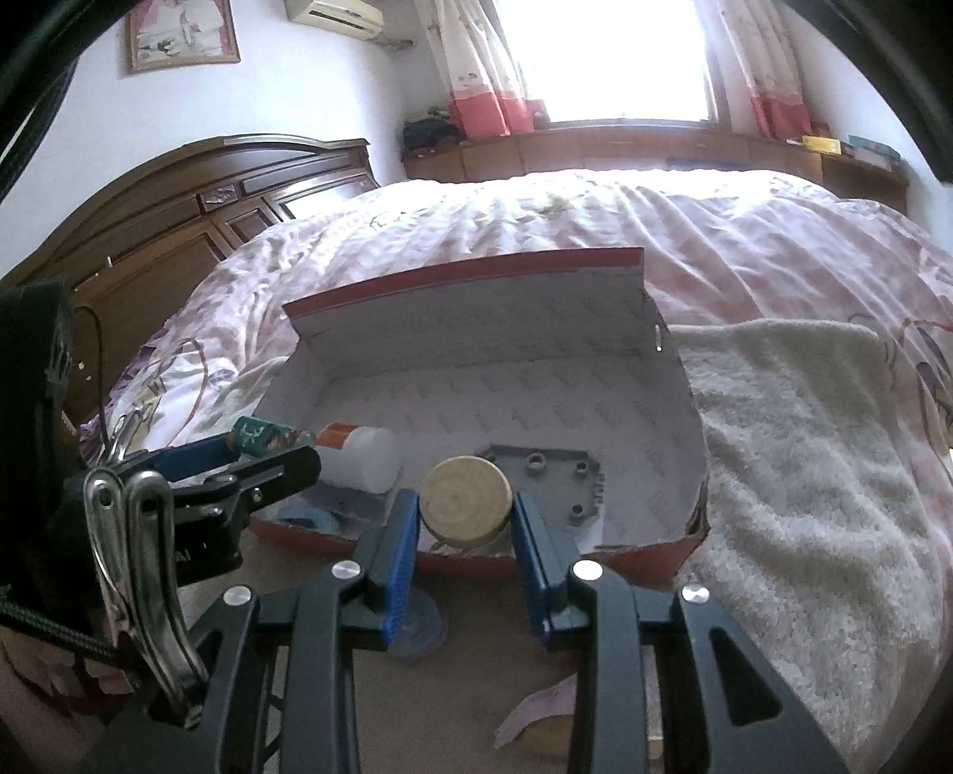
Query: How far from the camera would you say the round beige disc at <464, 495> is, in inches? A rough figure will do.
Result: The camera is 5 in from the round beige disc at <464, 495>.
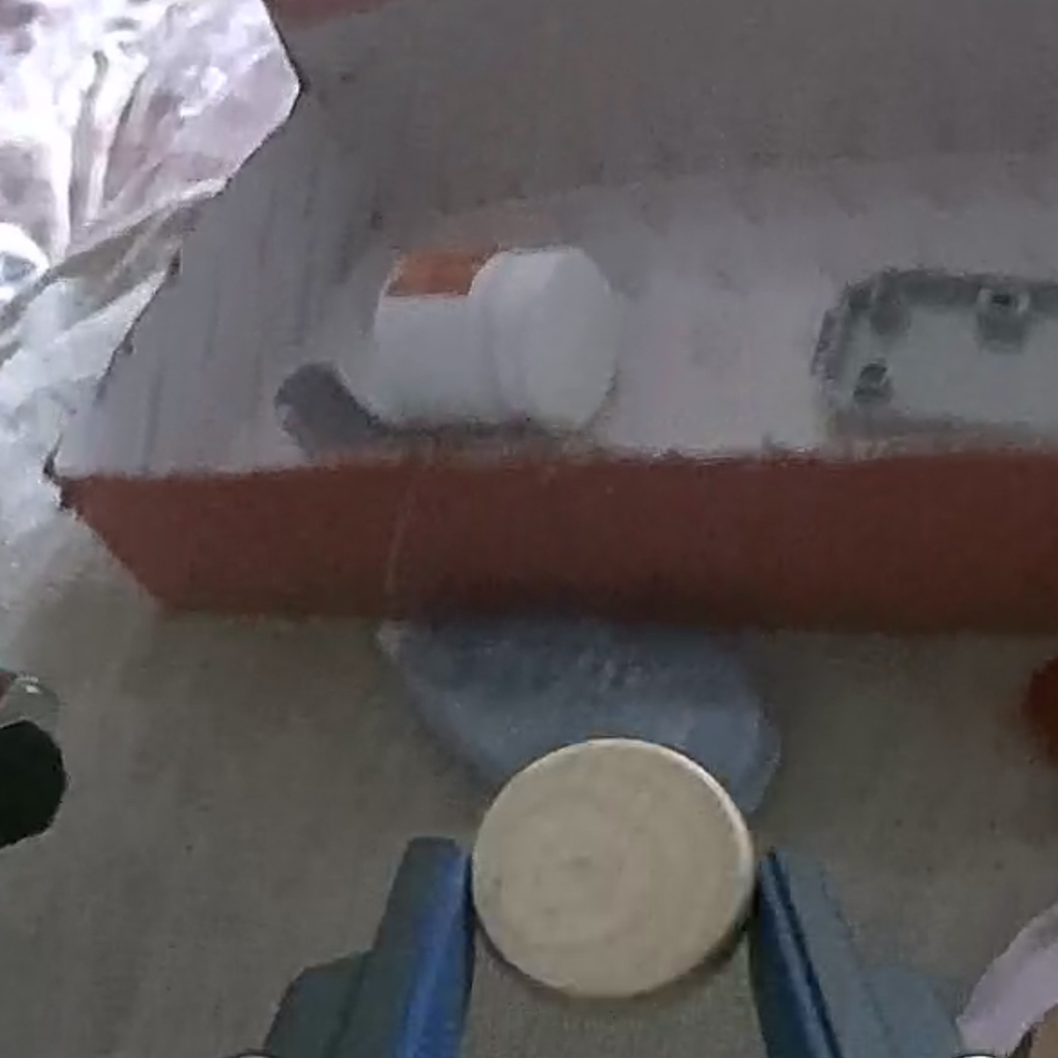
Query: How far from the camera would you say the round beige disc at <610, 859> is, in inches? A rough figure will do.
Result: The camera is 5 in from the round beige disc at <610, 859>.
